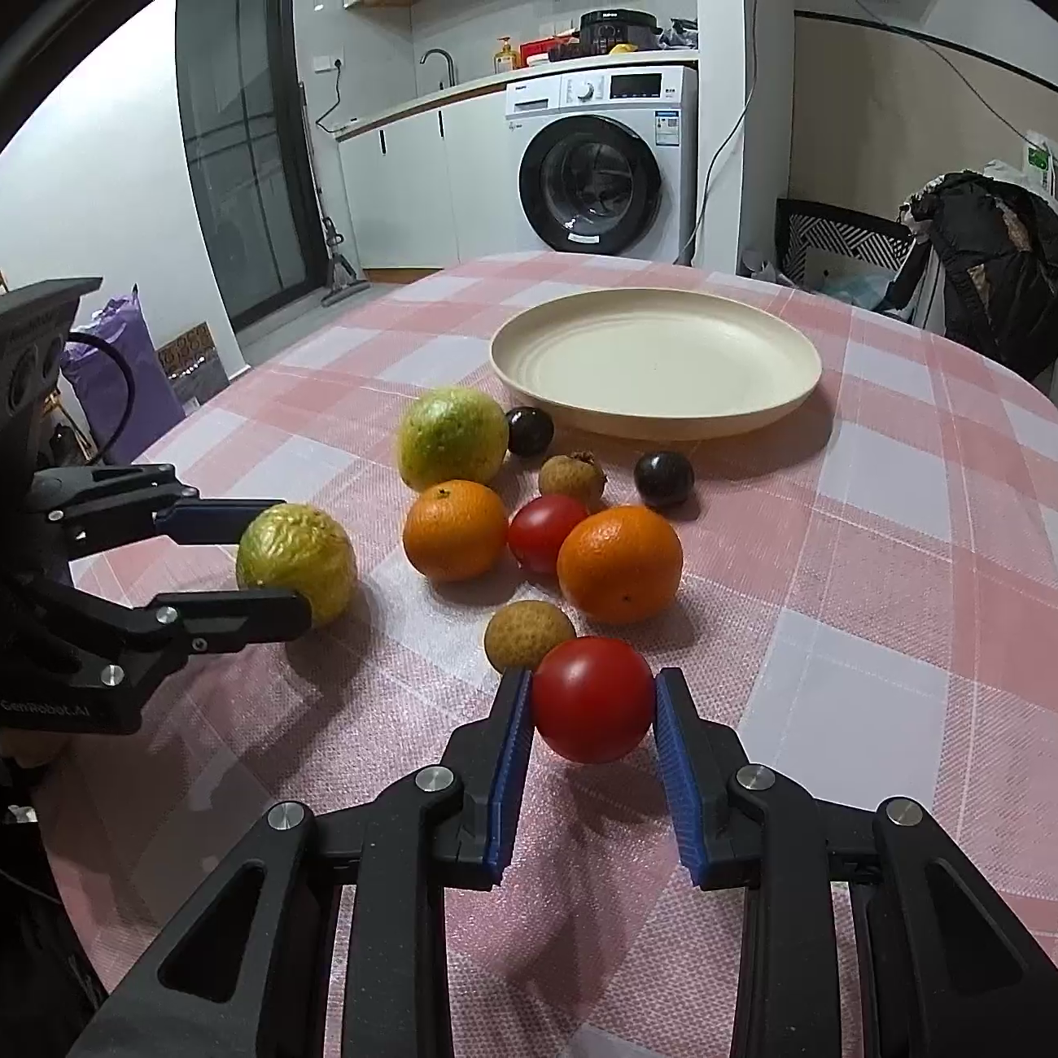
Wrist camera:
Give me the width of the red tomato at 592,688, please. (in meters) 0.028 meters
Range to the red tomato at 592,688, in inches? 4.1 inches
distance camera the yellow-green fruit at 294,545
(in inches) 5.7 inches
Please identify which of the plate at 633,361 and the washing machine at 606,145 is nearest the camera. the plate
